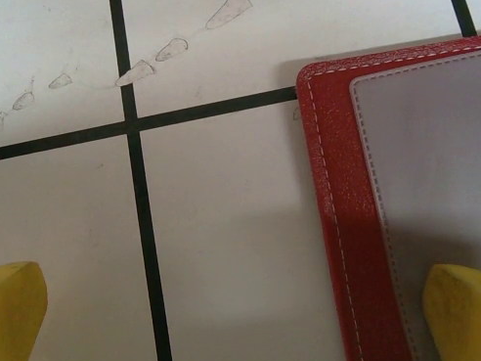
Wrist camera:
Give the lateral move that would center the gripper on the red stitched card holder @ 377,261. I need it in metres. For the red stitched card holder @ 377,261: 0.035 m right.
